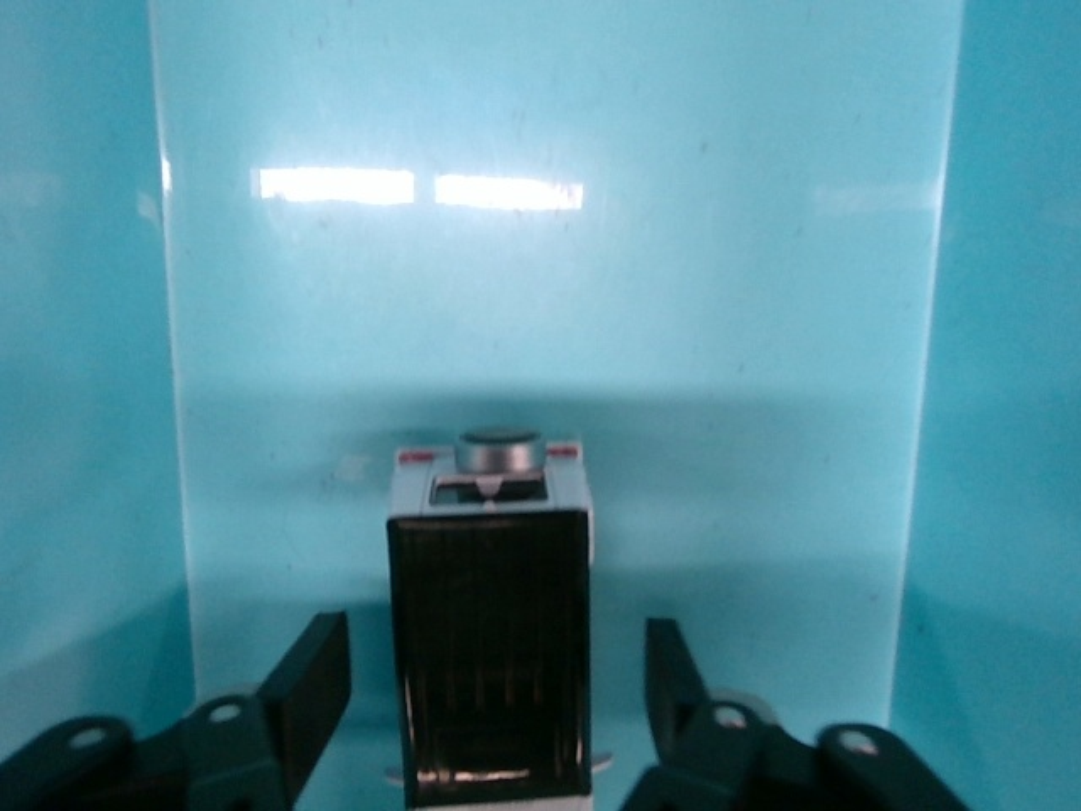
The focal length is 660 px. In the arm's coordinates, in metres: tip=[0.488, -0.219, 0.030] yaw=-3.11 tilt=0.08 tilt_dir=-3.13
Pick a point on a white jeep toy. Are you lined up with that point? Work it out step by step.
White jeep toy: at (494, 651)
Going straight down, the gripper lands at: (501, 646)
Gap right in the image ≈ -0.003 m
Gap up in the image ≈ 0.009 m
Image right, in the arm's axes = (cos(yaw), sin(yaw)) = (cos(-3.11), sin(-3.11)) = (-1.000, -0.032)
Image up, in the arm's axes = (-sin(yaw), cos(yaw)) = (0.032, -1.000)
Move = gap right × image right + gap up × image up = -0.003 × (-1.000, -0.032) + 0.009 × (0.032, -1.000) = (0.003, -0.009) m
New position = tip + move = (0.488, -0.219) + (0.003, -0.009) = (0.491, -0.228) m
Length of the move = √(0.003² + (-0.009)²) = 0.009 m
Lined up (within 0.02 m)? 0.009 < 0.02, so yes
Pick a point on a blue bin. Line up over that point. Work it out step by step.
Blue bin: at (541, 288)
Going straight down, the gripper lands at: (501, 646)
Gap right in the image ≈ 0.014 m
Gap up in the image ≈ 0.091 m
Image right, in the arm's axes = (cos(yaw), sin(yaw)) = (cos(-3.11), sin(-3.11)) = (-1.000, -0.032)
Image up, in the arm's axes = (-sin(yaw), cos(yaw)) = (0.032, -1.000)
Move = gap right × image right + gap up × image up = 0.014 × (-1.000, -0.032) + 0.091 × (0.032, -1.000) = (-0.011, -0.091) m
New position = tip + move = (0.488, -0.219) + (-0.011, -0.091) = (0.477, -0.310) m
Length of the move = √((-0.011)² + (-0.091)²) = 0.092 m
Already lined up (within 0.02 m)? 0.092 ≥ 0.02, so no
